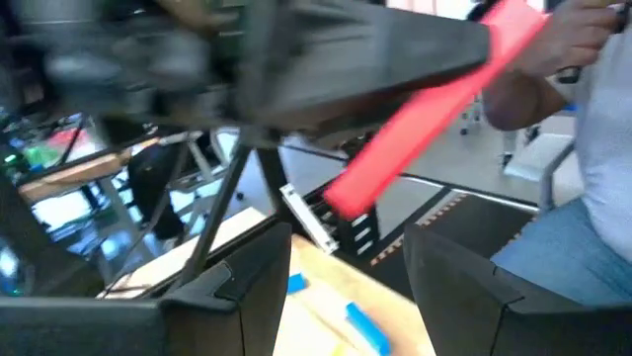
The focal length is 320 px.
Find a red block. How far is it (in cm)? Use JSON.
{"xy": [514, 20], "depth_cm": 10.8}
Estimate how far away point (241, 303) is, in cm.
5.9
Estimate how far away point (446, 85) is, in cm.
11.9
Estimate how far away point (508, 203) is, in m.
1.658
